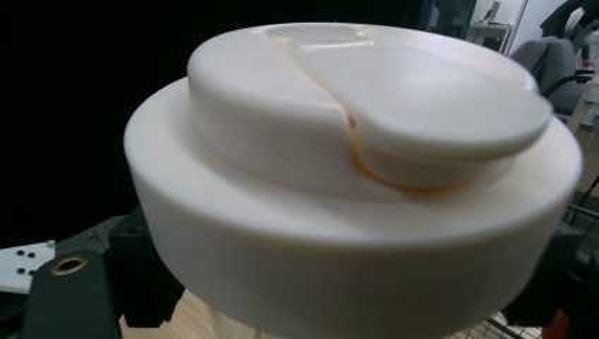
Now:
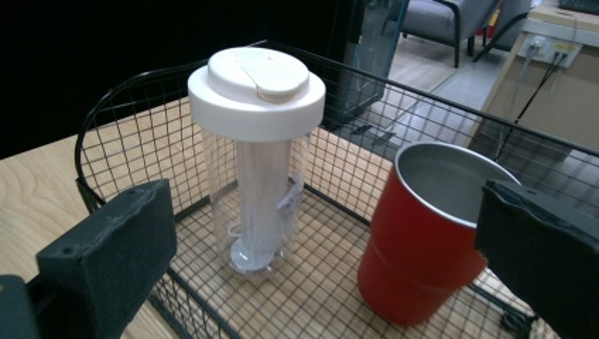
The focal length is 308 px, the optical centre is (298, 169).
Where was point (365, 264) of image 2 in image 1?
out of view
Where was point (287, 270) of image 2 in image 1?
out of view
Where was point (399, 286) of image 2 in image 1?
out of view
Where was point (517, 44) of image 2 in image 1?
[580, 112]
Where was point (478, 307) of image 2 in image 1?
out of view
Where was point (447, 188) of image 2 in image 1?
out of view
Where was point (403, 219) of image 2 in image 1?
out of view
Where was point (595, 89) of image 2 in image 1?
out of view
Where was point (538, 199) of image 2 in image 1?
on the gripper
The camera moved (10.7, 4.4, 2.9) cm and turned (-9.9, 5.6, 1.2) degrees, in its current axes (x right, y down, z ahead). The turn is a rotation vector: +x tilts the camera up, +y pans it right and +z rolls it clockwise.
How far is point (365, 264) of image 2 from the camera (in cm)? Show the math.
In image 1: out of view, so can't triangulate
Depth: about 25.0 cm
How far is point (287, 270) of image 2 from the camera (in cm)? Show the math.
In image 1: out of view, so can't triangulate
Depth: about 28.5 cm
